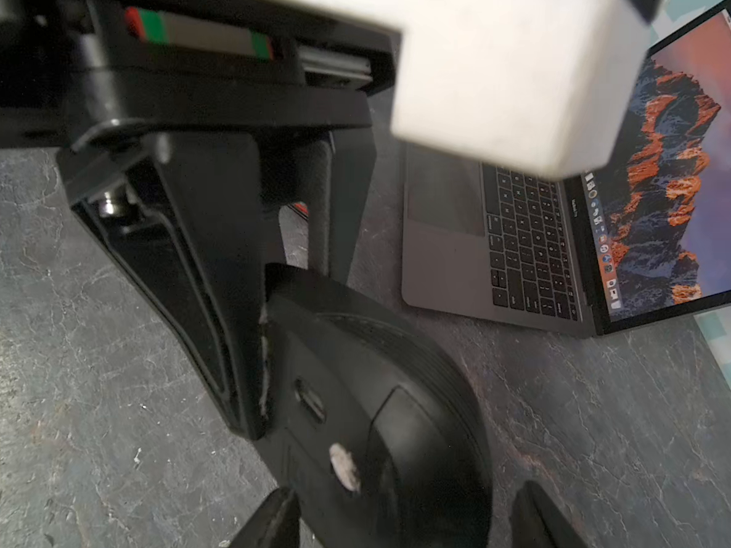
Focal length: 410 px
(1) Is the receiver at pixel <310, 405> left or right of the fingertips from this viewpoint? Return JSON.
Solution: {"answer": "left"}
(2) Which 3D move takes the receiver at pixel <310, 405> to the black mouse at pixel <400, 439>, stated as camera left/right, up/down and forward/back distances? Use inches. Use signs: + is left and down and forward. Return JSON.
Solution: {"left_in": -0.8, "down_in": 0.1, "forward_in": -0.7}
